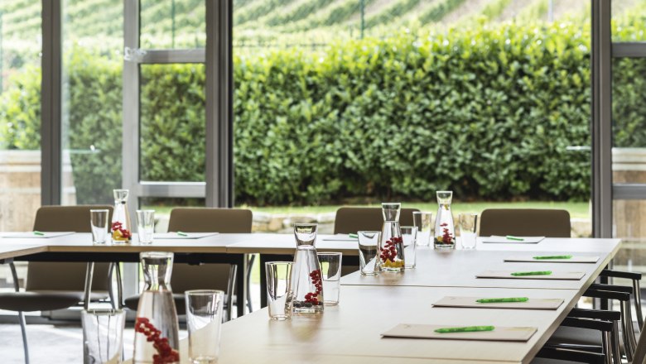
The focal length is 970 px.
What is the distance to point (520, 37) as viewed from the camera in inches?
443

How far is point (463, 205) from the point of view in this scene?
12.0 meters

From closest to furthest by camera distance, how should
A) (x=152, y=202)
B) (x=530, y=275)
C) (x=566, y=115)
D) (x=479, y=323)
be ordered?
1. (x=479, y=323)
2. (x=530, y=275)
3. (x=152, y=202)
4. (x=566, y=115)

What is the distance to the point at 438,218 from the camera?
12.7 feet

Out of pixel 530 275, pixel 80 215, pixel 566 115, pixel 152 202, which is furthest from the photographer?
pixel 566 115

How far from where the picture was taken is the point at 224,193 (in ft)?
20.7

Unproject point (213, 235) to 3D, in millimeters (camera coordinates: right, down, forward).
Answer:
(-546, 266, 4840)

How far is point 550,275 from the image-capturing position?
9.90 feet

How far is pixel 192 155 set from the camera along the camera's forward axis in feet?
20.9

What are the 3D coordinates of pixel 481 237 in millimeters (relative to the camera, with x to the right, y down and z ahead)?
(746, 263, 4578)

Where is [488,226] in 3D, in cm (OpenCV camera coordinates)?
(83, 22, 489)

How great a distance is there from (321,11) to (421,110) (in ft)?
5.55

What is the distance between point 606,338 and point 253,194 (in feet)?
30.6

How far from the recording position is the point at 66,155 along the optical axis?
21.6 ft

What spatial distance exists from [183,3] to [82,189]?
1.42 meters

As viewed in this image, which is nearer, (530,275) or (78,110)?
(530,275)

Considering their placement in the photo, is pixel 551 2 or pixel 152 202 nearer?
pixel 152 202

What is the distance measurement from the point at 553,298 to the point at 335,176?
9548 millimetres

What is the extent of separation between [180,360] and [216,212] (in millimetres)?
3590

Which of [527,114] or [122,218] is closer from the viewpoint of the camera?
[122,218]

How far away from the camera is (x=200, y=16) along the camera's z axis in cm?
630

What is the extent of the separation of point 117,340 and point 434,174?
1065 cm

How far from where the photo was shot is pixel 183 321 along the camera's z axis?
592 centimetres
